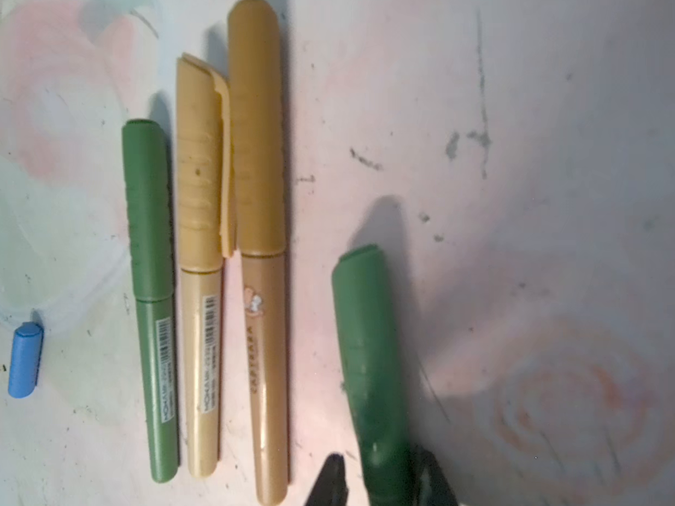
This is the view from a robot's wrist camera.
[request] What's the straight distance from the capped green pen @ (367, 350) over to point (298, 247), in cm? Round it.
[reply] 4
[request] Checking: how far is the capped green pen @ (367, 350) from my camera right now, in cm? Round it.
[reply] 9
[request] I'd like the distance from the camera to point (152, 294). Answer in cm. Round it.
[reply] 14
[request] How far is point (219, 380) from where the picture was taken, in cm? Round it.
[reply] 14
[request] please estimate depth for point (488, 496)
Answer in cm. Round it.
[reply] 8
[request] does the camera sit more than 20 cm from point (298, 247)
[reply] no
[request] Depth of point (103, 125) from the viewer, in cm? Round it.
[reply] 16
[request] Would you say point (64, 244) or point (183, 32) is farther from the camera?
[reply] point (64, 244)
